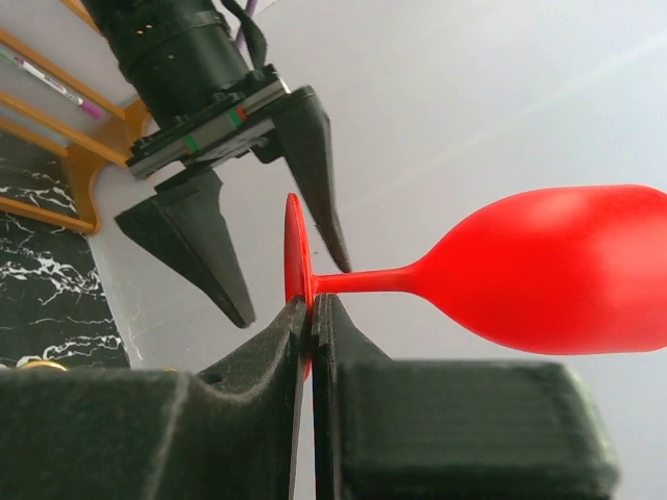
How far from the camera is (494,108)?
620 millimetres

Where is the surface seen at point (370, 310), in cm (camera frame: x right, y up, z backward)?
(5.5, -8.7, -62.4)

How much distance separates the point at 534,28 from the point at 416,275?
629 mm

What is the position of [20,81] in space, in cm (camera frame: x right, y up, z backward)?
(-42.7, 23.4, -55.2)

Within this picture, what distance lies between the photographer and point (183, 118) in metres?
0.191

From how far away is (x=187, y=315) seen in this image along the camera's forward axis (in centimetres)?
68.8

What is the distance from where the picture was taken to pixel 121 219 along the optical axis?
188mm

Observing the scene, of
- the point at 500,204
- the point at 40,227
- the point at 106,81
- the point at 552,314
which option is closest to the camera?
the point at 552,314

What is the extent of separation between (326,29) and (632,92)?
1.563 ft

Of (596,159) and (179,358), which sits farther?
(179,358)

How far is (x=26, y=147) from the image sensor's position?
0.689m

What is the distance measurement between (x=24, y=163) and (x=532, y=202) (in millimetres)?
787

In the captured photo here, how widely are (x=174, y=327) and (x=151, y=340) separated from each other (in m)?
0.048

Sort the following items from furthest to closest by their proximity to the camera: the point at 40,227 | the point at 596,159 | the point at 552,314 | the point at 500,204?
the point at 40,227, the point at 596,159, the point at 500,204, the point at 552,314

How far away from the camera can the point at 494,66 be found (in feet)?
2.055

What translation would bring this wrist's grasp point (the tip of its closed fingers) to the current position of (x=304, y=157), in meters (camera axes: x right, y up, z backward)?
(-0.005, 0.059, -0.032)

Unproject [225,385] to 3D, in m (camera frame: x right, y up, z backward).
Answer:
(-0.018, -0.022, -0.068)

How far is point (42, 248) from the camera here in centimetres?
62.3

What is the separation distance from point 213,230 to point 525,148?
535mm

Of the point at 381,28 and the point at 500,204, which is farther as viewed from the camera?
the point at 381,28

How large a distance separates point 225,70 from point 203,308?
0.544m

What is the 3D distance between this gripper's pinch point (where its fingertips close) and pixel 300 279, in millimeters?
9

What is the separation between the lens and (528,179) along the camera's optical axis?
23.46 inches

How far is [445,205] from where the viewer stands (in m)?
0.620

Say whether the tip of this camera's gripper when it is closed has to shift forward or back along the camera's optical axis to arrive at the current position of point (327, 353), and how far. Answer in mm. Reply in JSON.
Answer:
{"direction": "back", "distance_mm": 60}

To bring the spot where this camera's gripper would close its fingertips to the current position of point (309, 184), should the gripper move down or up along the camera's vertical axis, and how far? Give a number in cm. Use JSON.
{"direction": "up", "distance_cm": 4.8}

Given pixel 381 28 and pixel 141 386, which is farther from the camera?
pixel 381 28
